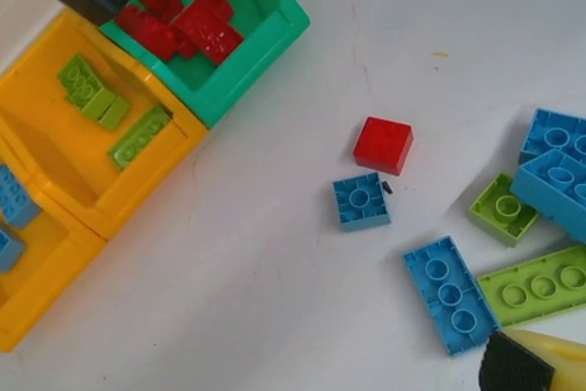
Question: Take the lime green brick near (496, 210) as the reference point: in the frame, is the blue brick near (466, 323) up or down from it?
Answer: down

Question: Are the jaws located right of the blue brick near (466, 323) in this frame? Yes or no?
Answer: no

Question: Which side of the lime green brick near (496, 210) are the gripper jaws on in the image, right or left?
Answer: left

